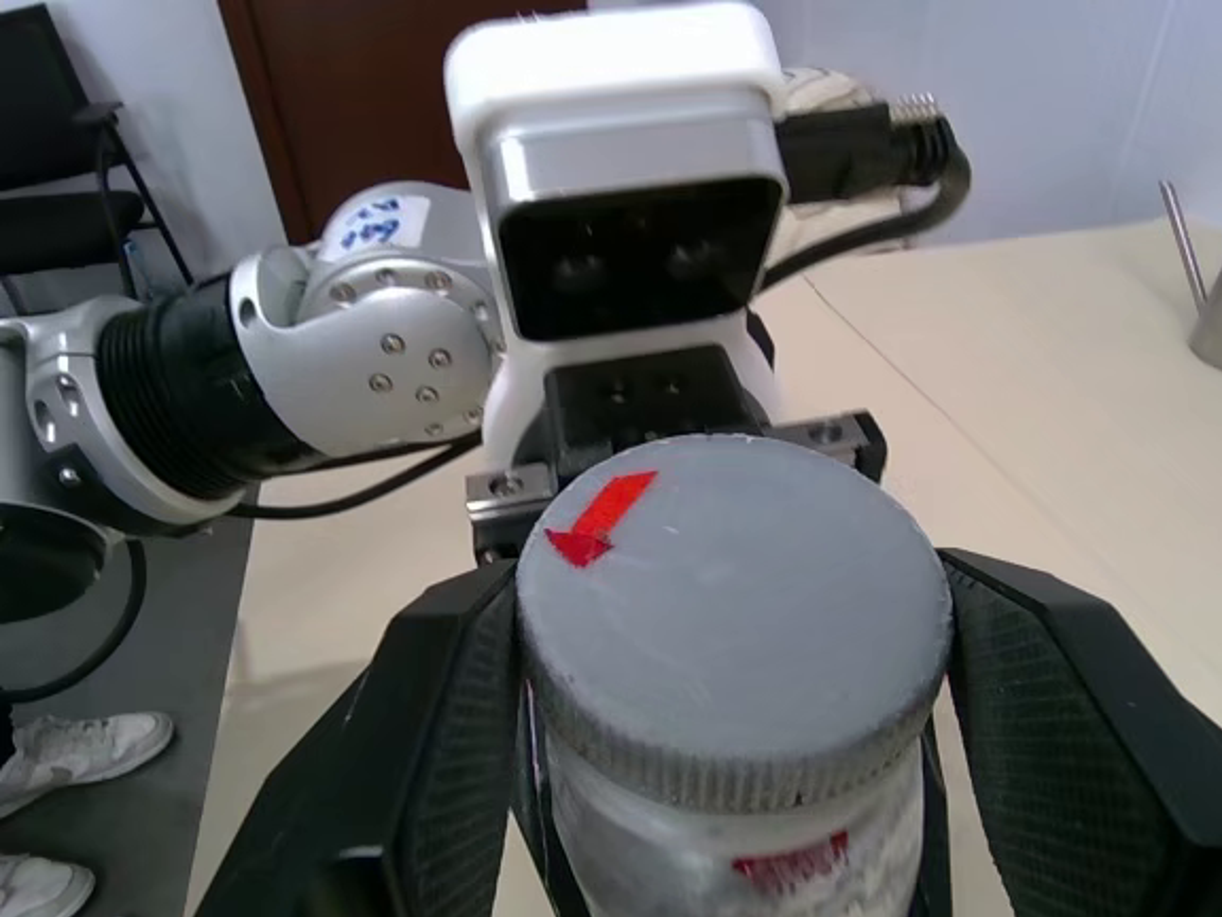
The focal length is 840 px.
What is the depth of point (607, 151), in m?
0.115
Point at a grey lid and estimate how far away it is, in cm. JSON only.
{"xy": [743, 659], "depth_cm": 8.6}
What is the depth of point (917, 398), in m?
0.534
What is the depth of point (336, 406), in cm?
22.4
